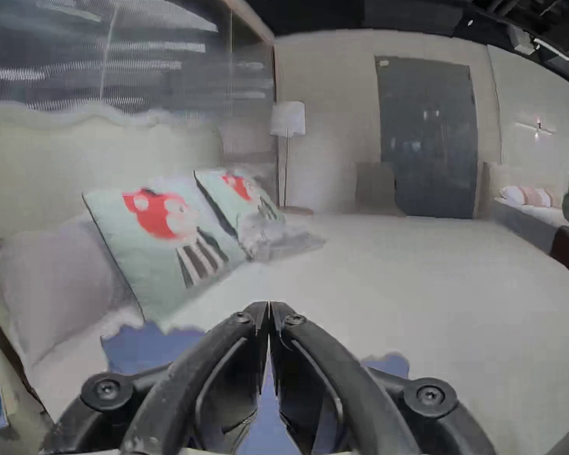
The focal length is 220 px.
The camera sees the spot at (341, 243) at a depth of ninety-one centimetres.
The spot at (464, 213) appears at a camera distance of two hundred forty-one centimetres.
The scene depth at the spot at (365, 267) is sixty-nine centimetres.
